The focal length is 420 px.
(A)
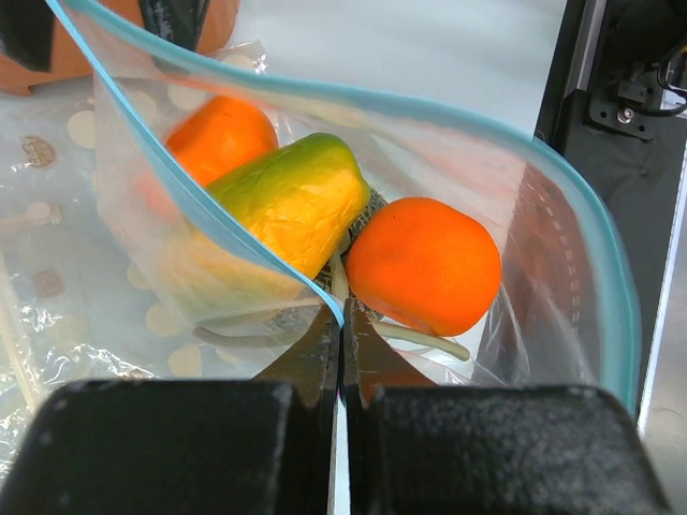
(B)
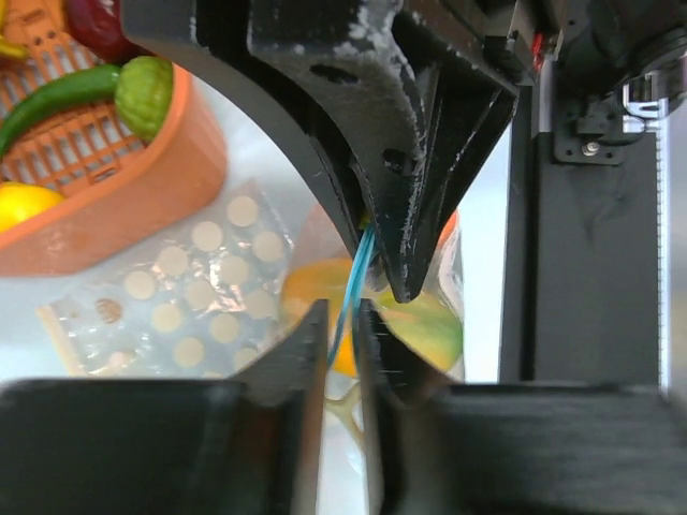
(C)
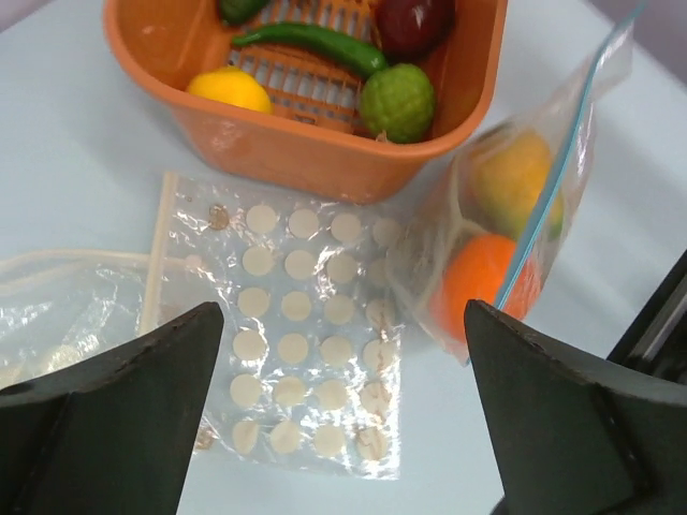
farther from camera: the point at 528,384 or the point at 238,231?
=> The point at 238,231
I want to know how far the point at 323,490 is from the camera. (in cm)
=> About 37.6 cm
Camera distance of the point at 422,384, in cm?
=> About 40.9 cm
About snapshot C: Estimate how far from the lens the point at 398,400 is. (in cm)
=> About 40.3 cm
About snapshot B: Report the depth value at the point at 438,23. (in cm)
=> About 7.3 cm
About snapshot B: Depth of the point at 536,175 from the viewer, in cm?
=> About 42.4 cm
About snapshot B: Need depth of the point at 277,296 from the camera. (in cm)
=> About 41.2 cm
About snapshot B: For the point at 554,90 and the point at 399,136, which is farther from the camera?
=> The point at 554,90
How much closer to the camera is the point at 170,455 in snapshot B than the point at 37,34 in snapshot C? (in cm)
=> 41.7 cm
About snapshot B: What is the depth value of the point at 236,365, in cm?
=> About 40.6 cm
